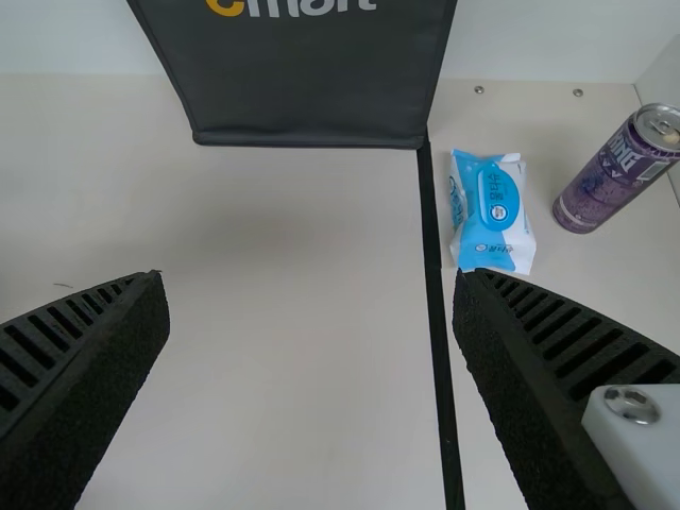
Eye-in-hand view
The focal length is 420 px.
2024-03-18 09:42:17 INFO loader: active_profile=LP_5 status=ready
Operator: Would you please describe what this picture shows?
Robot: A gripper's two black ribbed fingers are over a pale surface with a drink can, a small packet and a dark item with printed lettering, beside a black strip running along the surface.
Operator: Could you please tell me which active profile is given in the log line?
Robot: LP_5
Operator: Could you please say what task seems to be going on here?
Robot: The gripper seems to be positioned over a table of items, perhaps to pick one up, but the exact task isn't clear.
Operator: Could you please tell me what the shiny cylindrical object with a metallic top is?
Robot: It is a purple drink can.
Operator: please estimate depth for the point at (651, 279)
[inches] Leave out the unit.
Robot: 18.6
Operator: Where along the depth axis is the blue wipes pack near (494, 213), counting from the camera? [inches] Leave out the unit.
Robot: 17.3
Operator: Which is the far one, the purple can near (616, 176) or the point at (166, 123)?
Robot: point at (166, 123)
